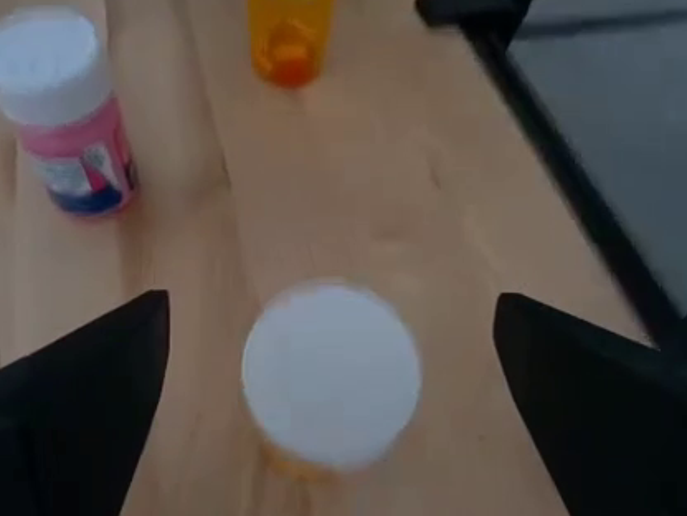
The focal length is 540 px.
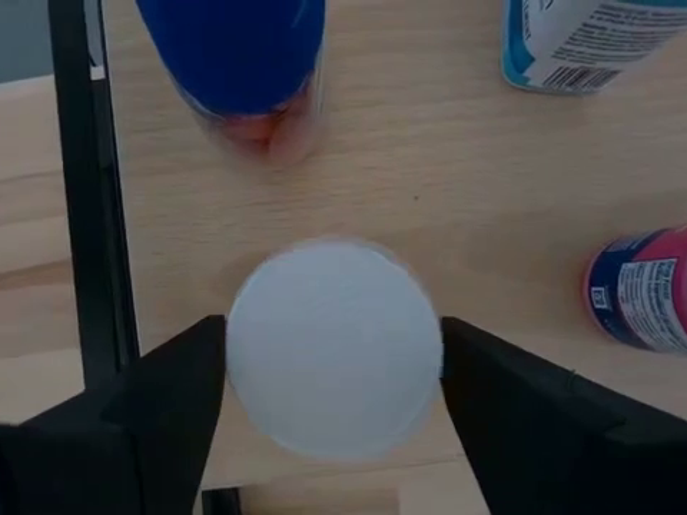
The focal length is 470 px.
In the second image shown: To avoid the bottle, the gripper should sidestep right.
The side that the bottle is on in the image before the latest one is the left.
